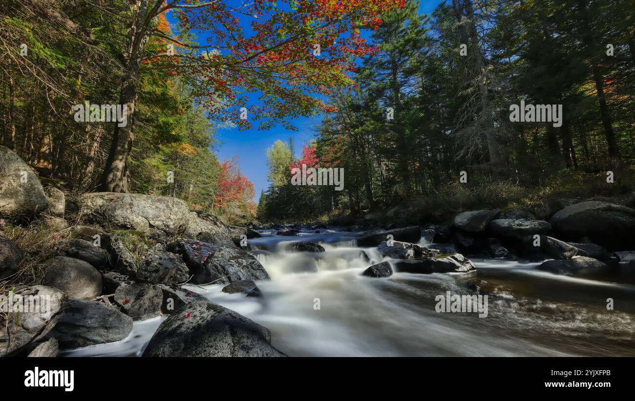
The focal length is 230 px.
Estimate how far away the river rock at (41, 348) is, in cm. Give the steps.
Endpoints: (28, 353), (58, 353)
Physical span ≈ 29.2 cm
Span in the image = 58 − 28 = 30 px
Depth = focal length × physical span ÷ span in the image = 230 × 29.2 ÷ 30 = 223.9 cm
